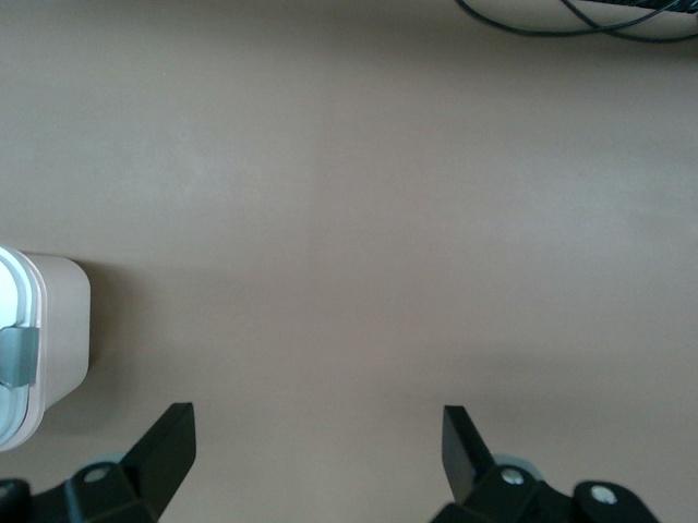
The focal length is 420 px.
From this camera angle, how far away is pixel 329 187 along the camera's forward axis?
23.72 inches

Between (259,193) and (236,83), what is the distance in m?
0.157

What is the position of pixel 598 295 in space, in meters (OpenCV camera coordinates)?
(0.364, 0.048, 0.619)

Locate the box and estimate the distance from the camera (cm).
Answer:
(61,316), 50.8 cm

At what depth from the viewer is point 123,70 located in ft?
1.923

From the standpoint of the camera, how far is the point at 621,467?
63.6 cm

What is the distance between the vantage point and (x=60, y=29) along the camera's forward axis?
0.581 m

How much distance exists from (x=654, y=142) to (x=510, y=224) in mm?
242

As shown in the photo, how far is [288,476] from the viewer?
627 millimetres

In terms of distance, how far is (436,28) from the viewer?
591 mm

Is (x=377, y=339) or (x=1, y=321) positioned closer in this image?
(x=1, y=321)

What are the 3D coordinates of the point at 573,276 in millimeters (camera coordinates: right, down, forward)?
(325, 19, 617)

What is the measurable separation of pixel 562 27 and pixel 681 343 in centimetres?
49.7

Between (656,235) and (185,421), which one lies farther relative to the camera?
(656,235)

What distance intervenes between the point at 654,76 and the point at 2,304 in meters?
0.885

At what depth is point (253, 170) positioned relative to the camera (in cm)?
59.9

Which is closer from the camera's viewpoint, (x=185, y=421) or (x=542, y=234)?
(x=185, y=421)

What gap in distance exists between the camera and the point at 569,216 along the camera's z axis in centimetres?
61.2
